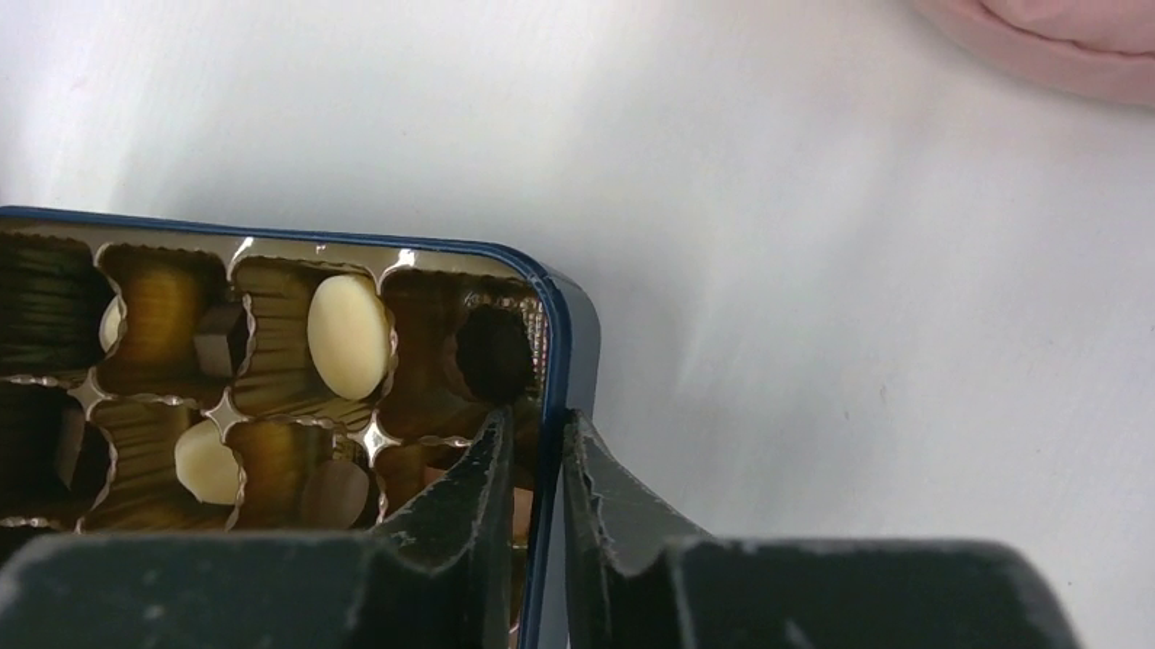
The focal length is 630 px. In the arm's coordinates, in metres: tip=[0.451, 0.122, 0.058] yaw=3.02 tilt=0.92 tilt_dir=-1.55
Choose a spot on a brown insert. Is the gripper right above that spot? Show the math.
Brown insert: at (42, 298)
Going straight down, the gripper lands at: (569, 407)
Gap right in the image ≈ -0.138 m
Gap up in the image ≈ 0.032 m
Image right, in the arm's axes = (cos(yaw), sin(yaw)) = (cos(3.02), sin(3.02)) = (-0.993, 0.121)
Image up, in the arm's axes = (-sin(yaw), cos(yaw)) = (-0.121, -0.993)
Move = gap right · image right + gap up · image up = -0.138 · (-0.993, 0.121) + 0.032 · (-0.121, -0.993) = (0.133, -0.048) m
Target = tip + move = (0.451, 0.122) + (0.133, -0.048) = (0.584, 0.074) m
Distance to move = √(0.133² + (-0.048)²) = 0.141 m
Lined up (within 0.02 m)? 0.141 ≥ 0.02, so no
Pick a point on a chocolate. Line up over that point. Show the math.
Chocolate: at (221, 334)
Going straight down, the gripper lands at: (569, 407)
Gap right in the image ≈ -0.089 m
Gap up in the image ≈ 0.021 m
Image right, in the arm's axes = (cos(yaw), sin(yaw)) = (cos(3.02), sin(3.02)) = (-0.993, 0.121)
Image up, in the arm's axes = (-sin(yaw), cos(yaw)) = (-0.121, -0.993)
Move = gap right · image right + gap up · image up = -0.089 · (-0.993, 0.121) + 0.021 · (-0.121, -0.993) = (0.086, -0.032) m
Target = tip + move = (0.451, 0.122) + (0.086, -0.032) = (0.537, 0.090) m
Distance to move = √(0.086² + (-0.032)²) = 0.092 m
Lined up before the move (within 0.02 m)? 0.092 ≥ 0.02, so no
